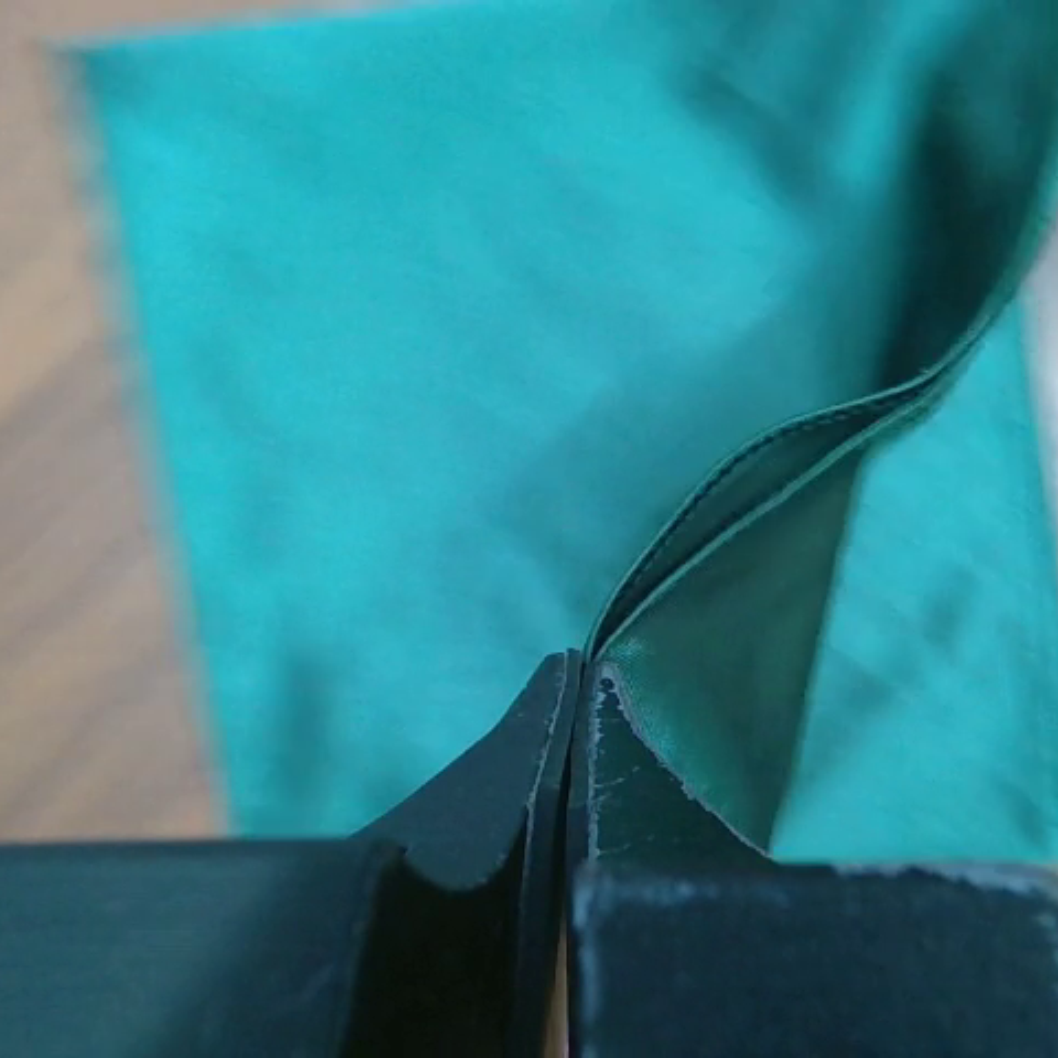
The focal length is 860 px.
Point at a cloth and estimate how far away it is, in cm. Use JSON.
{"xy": [563, 320], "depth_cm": 22.0}
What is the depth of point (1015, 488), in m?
0.223
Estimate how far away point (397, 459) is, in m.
0.225
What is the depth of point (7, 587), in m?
0.236
